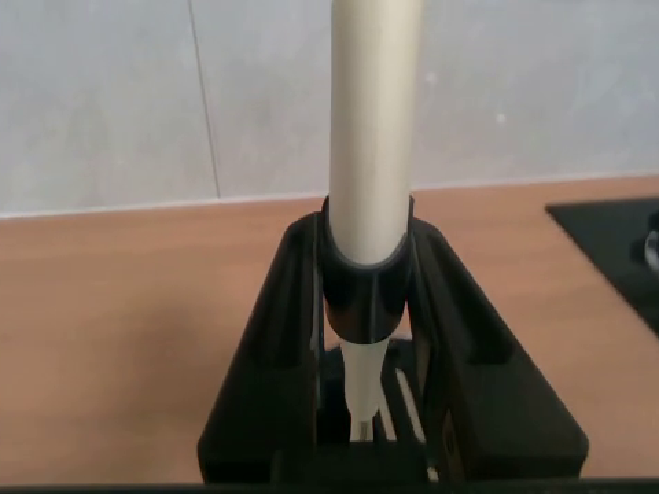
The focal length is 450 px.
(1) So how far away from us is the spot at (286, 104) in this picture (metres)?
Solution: 0.634 m
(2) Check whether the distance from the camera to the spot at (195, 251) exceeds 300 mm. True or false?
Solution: true
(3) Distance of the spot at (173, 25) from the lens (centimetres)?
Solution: 54.0 cm
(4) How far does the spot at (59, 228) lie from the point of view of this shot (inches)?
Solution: 24.0 in
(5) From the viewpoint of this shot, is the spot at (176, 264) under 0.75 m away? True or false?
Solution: true
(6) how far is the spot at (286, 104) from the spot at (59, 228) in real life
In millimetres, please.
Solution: 359 mm
